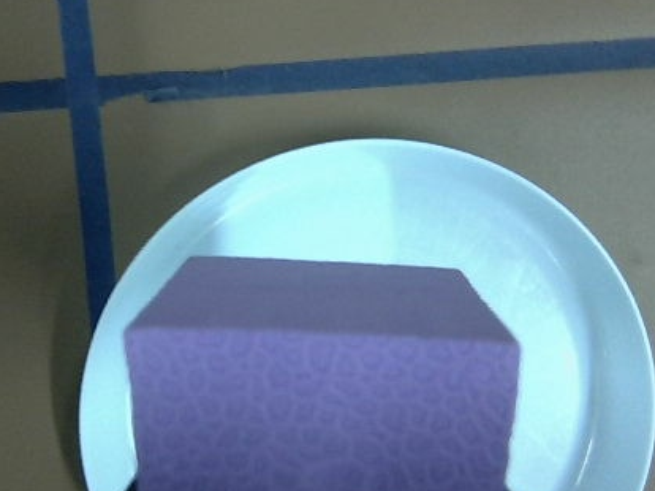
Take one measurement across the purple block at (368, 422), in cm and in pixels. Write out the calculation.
Real span: about 5.7 cm
Edge pixels: (133, 422), (511, 422)
Span in pixels = 511 - 133 = 378 px
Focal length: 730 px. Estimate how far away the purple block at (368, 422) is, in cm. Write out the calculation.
Distance from the camera = focal length * real span / span in pixels = 730 * 5.7 / 378 = 11.0 cm
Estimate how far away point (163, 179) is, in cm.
24.8
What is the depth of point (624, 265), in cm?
25.3
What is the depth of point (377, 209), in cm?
24.5
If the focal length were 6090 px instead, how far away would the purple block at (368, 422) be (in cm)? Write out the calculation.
Distance from the camera = focal length * real span / span in pixels = 6090 * 5.7 / 378 = 91.8 cm
